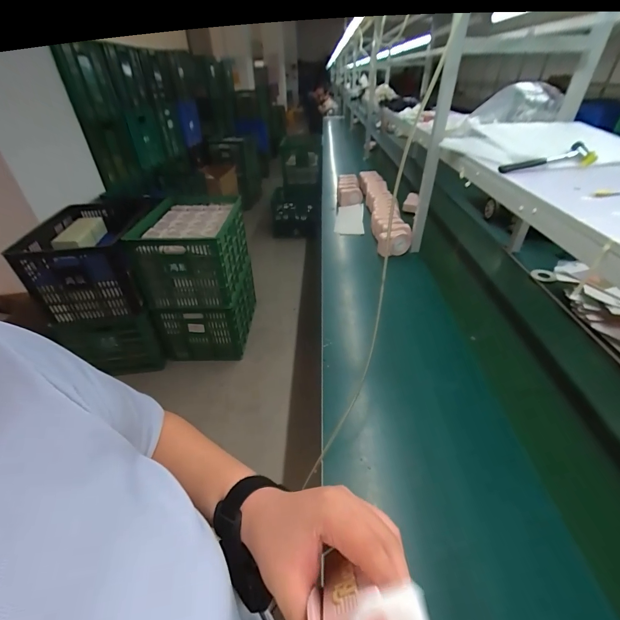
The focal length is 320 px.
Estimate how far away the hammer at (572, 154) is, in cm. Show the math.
Edge pixels: (498, 167), (597, 157)
Actual size parallel to the image plane ≈ 25.0 cm
Size in pixels = √((597 − 498)² + (167 − 157)²) = 100 px
Depth = focal length × actual size / size in pixels = 320 × 25.0 / 100 = 80.0 cm
